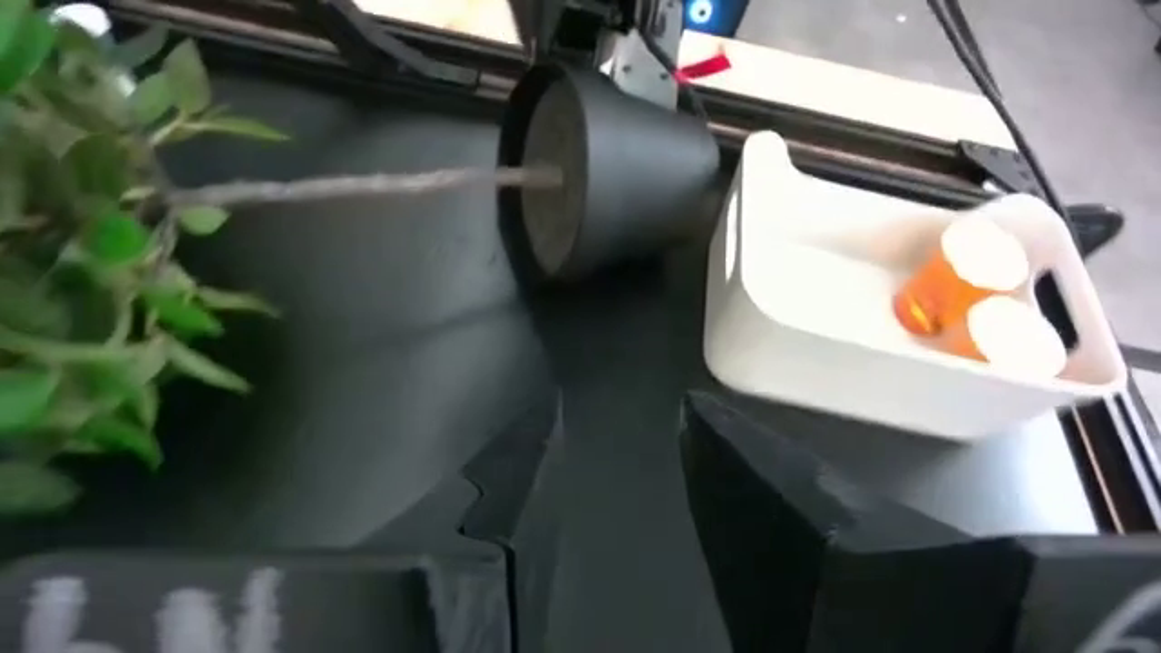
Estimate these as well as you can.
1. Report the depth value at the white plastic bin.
39.3 cm
